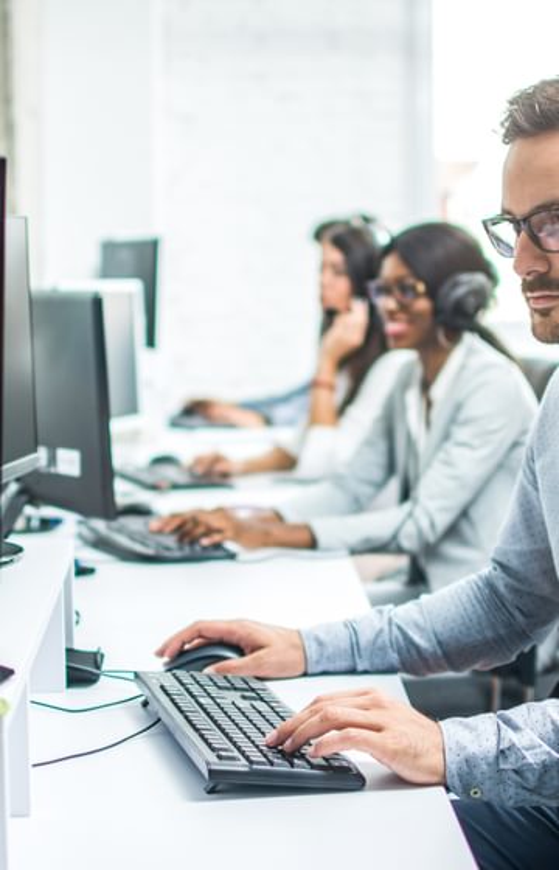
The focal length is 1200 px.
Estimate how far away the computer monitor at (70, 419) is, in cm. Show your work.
Endpoints: (72, 293), (72, 511)
True size ≈ 33.0 cm
Size in the image = 511 − 293 = 218 px
Distance = focal length × true size / size in the image = 1200 × 33.0 / 218 = 181.7 cm
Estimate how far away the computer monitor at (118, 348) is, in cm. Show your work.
Endpoints: (82, 279), (137, 414)
True size ≈ 31.7 cm
Size in the image = √((137 − 82)² + (414 − 279)²) = 146 px
Distance = focal length × true size / size in the image = 1200 × 31.7 / 146 = 260.5 cm
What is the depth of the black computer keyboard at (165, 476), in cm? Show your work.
Endpoints: (115, 470), (230, 484)
True size ≈ 26.2 cm
Size in the image = √((230 − 115)² + (484 − 470)²) = 116 px
Distance = focal length × true size / size in the image = 1200 × 26.2 / 116 = 271.0 cm
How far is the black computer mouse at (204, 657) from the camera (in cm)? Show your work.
Endpoints: (165, 668), (239, 648)
True size ≈ 8.6 cm
Size in the image = √((239 − 165)² + (668 − 648)²) = 77 px
Distance = focal length × true size / size in the image = 1200 × 8.6 / 77 = 134.0 cm
